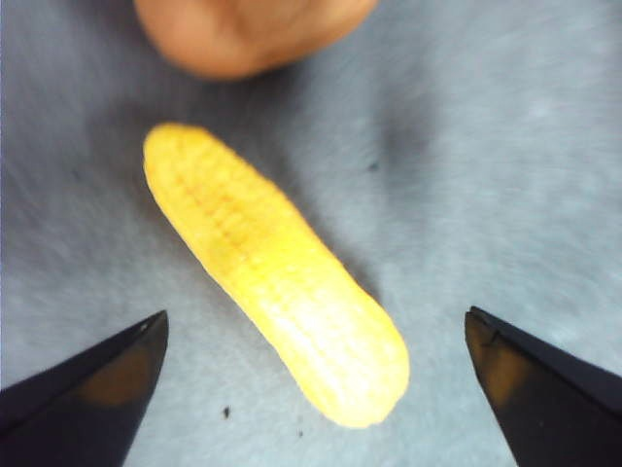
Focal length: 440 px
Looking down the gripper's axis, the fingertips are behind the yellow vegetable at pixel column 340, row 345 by 1.9 cm.
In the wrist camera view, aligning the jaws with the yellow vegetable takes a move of 0.8 cm right and 2.1 cm down.
